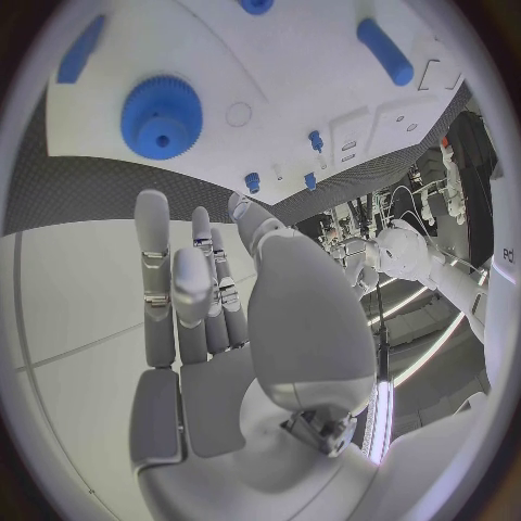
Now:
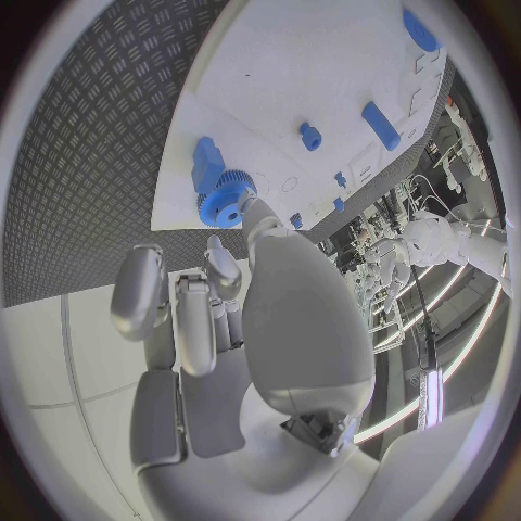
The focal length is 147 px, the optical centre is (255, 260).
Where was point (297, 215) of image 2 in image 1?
[255, 175]
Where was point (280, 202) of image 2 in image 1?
[228, 143]
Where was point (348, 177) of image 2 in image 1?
[327, 145]
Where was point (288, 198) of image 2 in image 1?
[239, 140]
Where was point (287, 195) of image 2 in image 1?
[237, 135]
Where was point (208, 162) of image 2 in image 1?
moved
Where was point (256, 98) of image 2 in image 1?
out of view
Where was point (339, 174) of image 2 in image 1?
[315, 133]
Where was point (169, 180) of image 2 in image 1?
out of view
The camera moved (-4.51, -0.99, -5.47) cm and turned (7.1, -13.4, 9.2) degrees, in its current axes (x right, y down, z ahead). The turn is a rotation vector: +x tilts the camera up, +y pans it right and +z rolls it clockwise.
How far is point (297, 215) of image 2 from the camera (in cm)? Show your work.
Same point in image 1: (255, 175)
Lens distortion: too large to triangulate
Depth ≈ 26.3 cm
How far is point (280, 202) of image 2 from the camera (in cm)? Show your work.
Same point in image 1: (228, 143)
Lens distortion: too large to triangulate
Depth ≈ 20.3 cm
